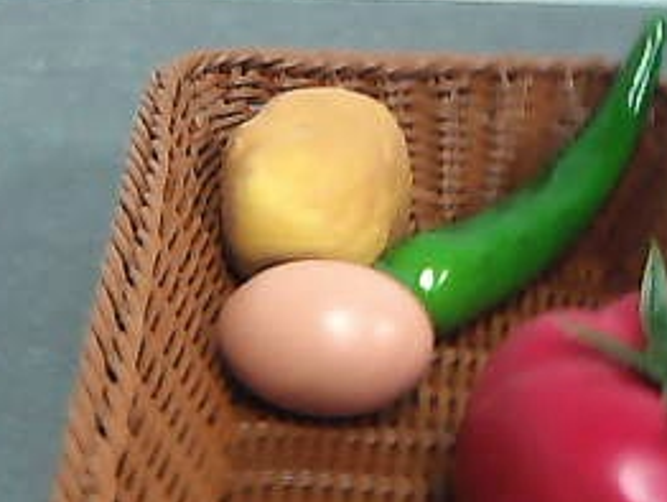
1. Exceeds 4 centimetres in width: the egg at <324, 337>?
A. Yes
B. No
A.
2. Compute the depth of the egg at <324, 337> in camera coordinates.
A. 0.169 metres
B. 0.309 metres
B.
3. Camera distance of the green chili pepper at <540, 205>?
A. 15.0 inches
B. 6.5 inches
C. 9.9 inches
A.
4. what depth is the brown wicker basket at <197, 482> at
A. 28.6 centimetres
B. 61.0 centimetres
A.
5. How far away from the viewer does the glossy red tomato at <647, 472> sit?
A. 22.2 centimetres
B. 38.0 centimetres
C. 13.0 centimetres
A.
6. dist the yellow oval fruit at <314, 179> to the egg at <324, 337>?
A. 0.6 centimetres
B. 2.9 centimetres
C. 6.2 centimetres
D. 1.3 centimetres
C.
